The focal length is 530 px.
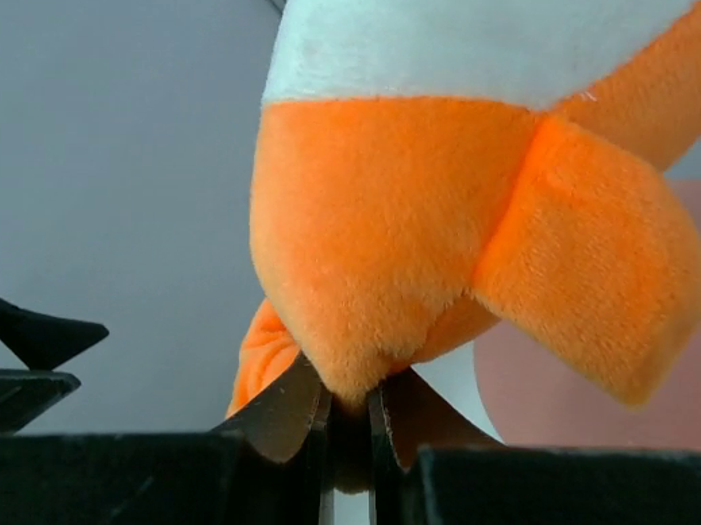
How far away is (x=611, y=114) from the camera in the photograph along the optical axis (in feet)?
0.326

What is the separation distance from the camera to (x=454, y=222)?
0.097m

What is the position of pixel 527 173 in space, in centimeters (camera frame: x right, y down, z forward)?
(3.3, -1.7, 9.7)

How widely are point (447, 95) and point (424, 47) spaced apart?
1.0 centimetres

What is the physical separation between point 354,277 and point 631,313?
0.049 metres

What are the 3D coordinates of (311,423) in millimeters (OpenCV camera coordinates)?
(-6, 24, 78)

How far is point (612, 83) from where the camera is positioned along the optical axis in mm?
98

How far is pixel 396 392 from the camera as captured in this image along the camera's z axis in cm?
9.2

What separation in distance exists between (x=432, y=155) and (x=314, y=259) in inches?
1.16

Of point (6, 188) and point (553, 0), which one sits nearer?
point (553, 0)

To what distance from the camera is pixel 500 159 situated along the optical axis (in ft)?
0.320

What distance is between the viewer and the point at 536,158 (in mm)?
97

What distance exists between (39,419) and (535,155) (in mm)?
862

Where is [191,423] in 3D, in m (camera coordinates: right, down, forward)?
(-0.272, 0.275, 0.914)

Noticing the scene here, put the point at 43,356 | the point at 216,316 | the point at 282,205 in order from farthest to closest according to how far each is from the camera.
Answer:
the point at 216,316 > the point at 43,356 > the point at 282,205

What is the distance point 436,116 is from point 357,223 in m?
0.025

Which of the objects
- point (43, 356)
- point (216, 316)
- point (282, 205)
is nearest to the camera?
point (282, 205)

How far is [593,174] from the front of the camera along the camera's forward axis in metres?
0.093

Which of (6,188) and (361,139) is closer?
(361,139)

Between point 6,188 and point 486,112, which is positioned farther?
point 6,188

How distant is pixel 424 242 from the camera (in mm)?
96

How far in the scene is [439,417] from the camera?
8.1 cm

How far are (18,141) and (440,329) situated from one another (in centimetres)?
75.1
